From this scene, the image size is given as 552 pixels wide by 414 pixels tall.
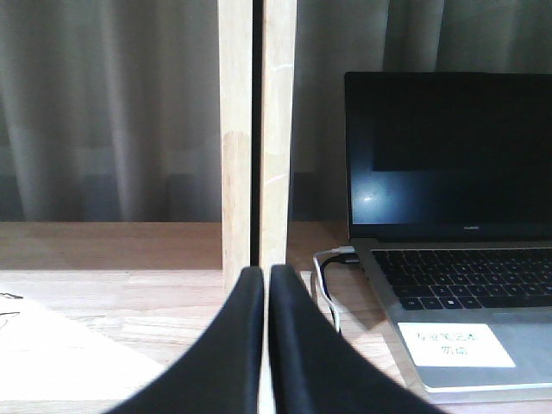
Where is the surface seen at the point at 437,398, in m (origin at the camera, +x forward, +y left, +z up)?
(0.318, -0.129, -0.154)

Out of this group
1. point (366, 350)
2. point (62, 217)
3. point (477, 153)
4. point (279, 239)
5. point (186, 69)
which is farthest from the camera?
point (62, 217)

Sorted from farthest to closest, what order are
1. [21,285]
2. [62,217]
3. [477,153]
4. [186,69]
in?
[62,217] → [186,69] → [477,153] → [21,285]

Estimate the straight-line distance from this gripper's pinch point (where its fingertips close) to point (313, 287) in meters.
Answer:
0.340

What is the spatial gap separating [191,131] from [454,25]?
39.5 cm

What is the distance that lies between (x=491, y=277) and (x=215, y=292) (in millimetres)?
288

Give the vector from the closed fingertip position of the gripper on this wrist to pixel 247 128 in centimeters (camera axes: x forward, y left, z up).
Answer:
(12.2, 1.0, 6.5)

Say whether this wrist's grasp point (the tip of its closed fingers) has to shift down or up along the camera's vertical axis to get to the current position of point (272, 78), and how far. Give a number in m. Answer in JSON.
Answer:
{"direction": "up", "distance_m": 0.092}

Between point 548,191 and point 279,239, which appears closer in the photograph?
point 279,239

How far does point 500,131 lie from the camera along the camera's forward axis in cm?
54.3

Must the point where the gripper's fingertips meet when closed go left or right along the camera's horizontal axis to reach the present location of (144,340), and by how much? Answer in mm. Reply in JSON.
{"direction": "left", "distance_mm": 104}

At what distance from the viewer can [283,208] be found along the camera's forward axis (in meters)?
0.270

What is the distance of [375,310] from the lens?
40.8cm

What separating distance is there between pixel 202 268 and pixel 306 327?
1.322 ft

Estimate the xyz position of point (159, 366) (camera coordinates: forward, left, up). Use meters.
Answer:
(0.348, 0.084, -0.143)

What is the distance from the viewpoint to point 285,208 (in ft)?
0.881

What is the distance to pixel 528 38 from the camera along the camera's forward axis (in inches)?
23.33

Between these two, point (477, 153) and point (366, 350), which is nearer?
point (366, 350)

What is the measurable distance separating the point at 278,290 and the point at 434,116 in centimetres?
49.5

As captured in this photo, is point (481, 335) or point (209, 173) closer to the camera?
point (481, 335)

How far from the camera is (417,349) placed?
34.9 centimetres

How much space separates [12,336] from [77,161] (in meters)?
0.324

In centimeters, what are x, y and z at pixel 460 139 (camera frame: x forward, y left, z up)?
(53.7, -24.7, 6.4)

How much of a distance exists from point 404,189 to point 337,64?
20.7 centimetres

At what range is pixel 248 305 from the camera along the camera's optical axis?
97 millimetres

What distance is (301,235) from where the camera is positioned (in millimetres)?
559

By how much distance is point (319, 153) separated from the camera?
65.6cm
